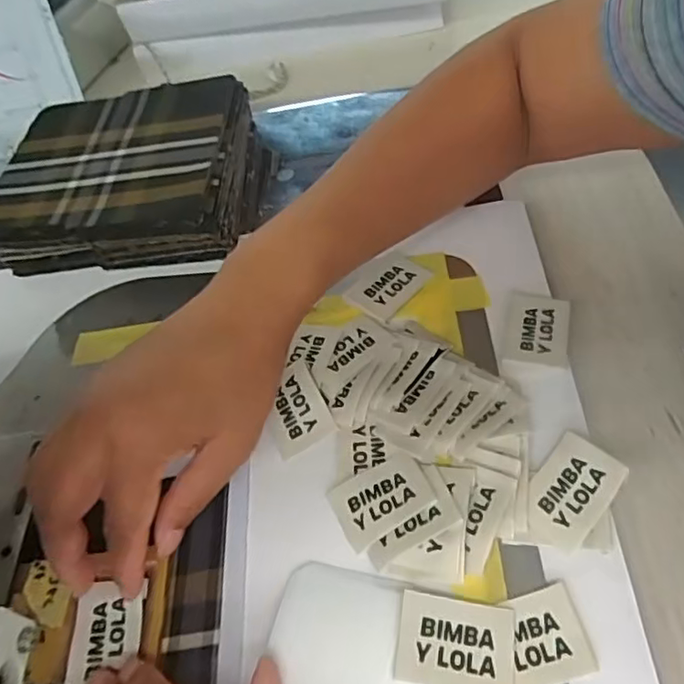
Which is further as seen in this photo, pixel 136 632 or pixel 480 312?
pixel 480 312

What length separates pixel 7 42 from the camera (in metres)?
0.490

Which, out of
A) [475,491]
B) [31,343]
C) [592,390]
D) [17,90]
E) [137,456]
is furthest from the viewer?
[17,90]

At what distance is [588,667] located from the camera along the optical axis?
0.242 m

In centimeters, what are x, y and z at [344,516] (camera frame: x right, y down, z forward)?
(0.3, 8.5, 29.6)

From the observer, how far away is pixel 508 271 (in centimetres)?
35.7

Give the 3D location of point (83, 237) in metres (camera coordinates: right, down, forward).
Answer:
(-0.171, -0.072, 0.396)

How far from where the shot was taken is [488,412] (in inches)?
11.81

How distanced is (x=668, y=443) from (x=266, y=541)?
0.706ft

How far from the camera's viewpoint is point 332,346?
34.4 centimetres

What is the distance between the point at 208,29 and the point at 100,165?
0.210 metres

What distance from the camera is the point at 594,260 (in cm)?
36.2

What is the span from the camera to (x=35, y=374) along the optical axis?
0.392m

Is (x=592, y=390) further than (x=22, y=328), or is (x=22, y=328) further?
(x=22, y=328)

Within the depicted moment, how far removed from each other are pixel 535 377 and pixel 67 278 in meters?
0.332

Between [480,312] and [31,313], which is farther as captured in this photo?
[31,313]

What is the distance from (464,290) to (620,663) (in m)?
0.200

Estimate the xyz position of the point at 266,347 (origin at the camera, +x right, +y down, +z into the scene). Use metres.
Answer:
(-0.035, 0.001, 0.282)

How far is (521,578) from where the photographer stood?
0.266 metres

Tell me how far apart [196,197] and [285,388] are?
0.475 ft

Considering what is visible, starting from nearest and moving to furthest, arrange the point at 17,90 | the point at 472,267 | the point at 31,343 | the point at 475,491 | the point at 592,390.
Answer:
the point at 475,491, the point at 592,390, the point at 472,267, the point at 31,343, the point at 17,90

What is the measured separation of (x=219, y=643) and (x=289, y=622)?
0.111 ft

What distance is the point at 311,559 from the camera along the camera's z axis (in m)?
0.292
